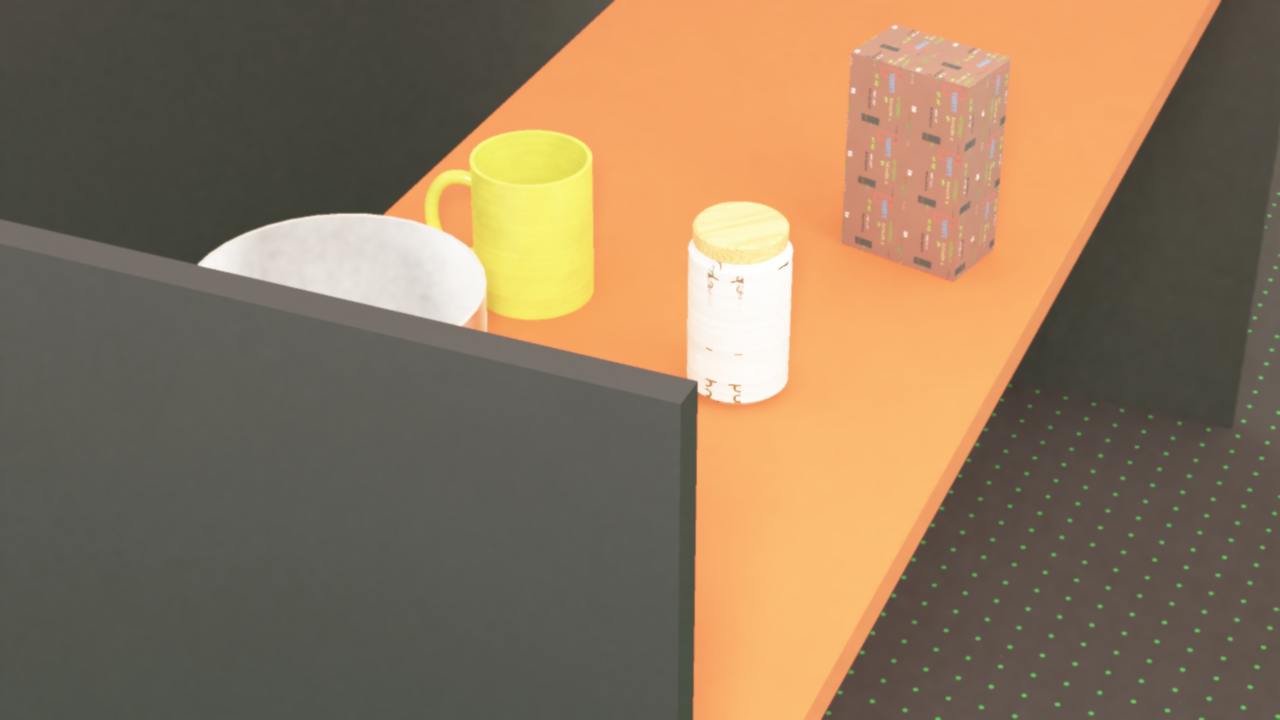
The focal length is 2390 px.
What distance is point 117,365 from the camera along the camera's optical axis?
1158mm

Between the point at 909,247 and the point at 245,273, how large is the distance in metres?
0.508

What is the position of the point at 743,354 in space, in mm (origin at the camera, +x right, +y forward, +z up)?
(71, 1639, 4)

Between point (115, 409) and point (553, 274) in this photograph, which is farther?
point (553, 274)

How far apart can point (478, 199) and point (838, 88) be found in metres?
0.477

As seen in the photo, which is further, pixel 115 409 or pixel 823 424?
pixel 823 424

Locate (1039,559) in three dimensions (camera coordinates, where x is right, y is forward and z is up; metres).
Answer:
(0.489, 2.929, -0.244)

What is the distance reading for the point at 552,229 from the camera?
5.672 ft

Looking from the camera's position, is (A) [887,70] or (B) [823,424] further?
(A) [887,70]

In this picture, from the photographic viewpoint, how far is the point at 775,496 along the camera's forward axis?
1.576 metres

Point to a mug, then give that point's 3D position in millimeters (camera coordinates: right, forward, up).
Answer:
(529, 221), at (-80, 1722, 100)

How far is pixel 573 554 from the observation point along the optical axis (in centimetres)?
109.9

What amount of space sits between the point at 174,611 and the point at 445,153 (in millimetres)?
1632

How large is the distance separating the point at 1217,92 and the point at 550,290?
1.443 meters

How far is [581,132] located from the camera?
2.023 metres

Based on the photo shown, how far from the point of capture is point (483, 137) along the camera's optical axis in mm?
2015

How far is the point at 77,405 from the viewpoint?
46.61 inches

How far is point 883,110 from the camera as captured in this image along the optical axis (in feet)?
5.836
